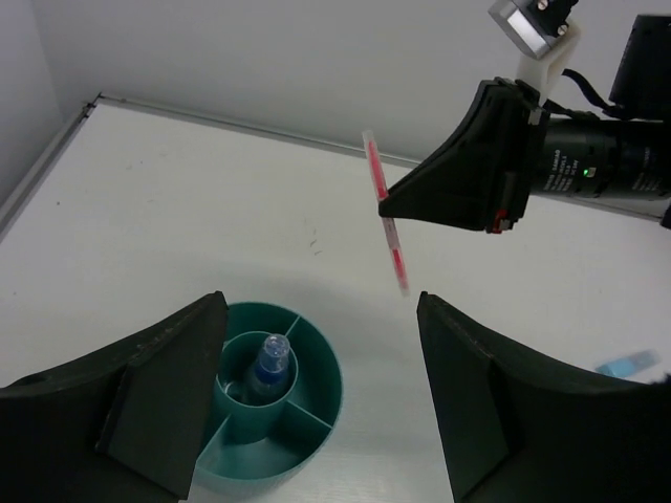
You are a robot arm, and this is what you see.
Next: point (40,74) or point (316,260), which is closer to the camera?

Point (316,260)

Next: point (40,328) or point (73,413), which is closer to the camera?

Point (73,413)

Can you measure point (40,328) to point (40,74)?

18.1 inches

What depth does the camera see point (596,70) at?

27.2 inches

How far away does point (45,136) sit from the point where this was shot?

26.5 inches

